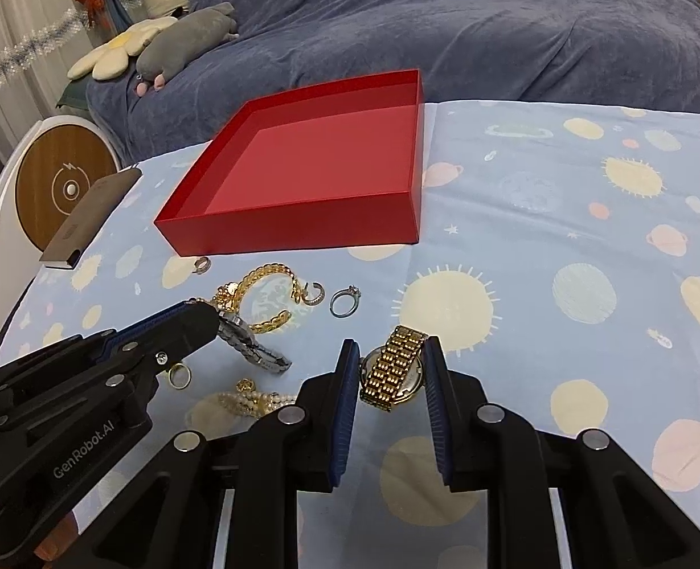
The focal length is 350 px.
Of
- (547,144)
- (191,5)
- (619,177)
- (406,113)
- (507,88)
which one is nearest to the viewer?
(619,177)

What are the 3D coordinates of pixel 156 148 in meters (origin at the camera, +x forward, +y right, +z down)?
(1.005, -0.675, -0.442)

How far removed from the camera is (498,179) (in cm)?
27.1

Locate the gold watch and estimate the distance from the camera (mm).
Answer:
(396, 366), 123 mm

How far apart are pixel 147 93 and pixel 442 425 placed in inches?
52.83

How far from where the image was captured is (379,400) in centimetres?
11.8

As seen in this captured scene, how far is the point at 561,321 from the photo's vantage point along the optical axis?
188 millimetres

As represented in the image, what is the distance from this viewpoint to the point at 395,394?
0.119 m

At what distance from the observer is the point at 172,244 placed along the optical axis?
1.020 feet

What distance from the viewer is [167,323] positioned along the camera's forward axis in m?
0.131

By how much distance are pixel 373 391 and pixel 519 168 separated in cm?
25.2

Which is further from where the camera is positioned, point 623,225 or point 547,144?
point 547,144

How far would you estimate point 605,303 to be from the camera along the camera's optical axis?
183 millimetres

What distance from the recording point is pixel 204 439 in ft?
0.240

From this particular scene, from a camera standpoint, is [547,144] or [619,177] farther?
[547,144]

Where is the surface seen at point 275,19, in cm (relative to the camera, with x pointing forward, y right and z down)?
(98.8, -30.5, -94.9)

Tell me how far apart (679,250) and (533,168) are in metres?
0.151

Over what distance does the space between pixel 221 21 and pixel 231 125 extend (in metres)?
1.035

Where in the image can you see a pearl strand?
[249,400]
